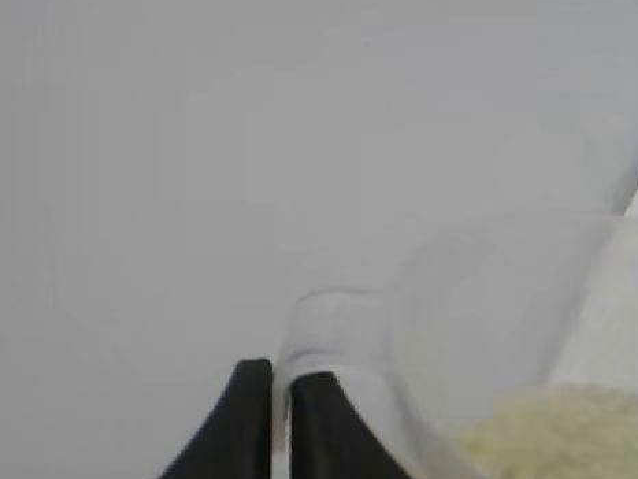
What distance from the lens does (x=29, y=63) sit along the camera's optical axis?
488 mm

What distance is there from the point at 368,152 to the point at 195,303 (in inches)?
6.40

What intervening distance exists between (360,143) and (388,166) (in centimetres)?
2.6

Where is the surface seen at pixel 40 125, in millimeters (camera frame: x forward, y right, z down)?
(477, -191, -78)

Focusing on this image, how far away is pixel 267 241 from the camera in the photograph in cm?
47.6

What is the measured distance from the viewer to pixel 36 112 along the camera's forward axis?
18.86 inches

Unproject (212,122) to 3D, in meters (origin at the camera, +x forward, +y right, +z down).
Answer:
(0.495, -0.075, -0.082)

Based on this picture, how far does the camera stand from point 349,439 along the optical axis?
0.092 meters

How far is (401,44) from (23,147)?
0.921 ft

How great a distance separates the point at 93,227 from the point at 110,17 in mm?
159

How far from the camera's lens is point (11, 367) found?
0.431m

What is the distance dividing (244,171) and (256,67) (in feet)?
0.266

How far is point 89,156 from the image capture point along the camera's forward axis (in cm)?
47.6

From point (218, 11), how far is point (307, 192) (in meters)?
0.153

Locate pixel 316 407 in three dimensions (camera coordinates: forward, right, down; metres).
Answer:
(0.100, 0.000, 0.024)

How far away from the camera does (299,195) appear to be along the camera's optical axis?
488 mm

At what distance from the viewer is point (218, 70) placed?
0.507 meters

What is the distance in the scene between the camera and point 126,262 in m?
0.459
